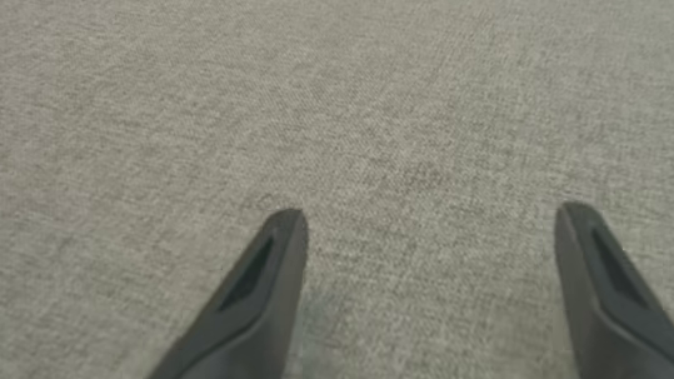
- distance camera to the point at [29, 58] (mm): 196
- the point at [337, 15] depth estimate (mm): 196
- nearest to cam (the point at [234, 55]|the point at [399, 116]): point at [399, 116]
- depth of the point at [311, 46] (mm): 182
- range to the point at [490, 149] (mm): 139
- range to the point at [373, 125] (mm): 150
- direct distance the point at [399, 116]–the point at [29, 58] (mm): 117
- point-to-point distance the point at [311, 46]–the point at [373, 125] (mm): 44
